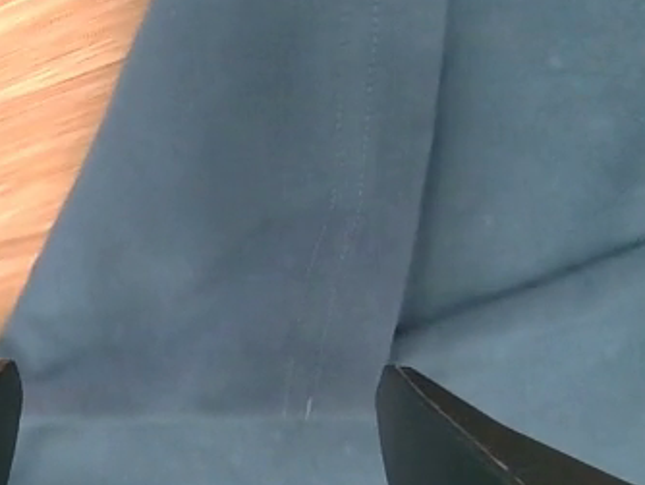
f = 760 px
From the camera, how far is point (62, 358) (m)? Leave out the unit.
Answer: 0.200
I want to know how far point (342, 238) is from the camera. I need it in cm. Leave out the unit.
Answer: 17.8
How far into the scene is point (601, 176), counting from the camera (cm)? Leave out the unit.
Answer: 16.4
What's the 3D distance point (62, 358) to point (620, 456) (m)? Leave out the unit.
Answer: 0.140
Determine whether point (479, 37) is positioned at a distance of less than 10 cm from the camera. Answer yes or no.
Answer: No.
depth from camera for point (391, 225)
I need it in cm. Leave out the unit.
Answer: 17.5
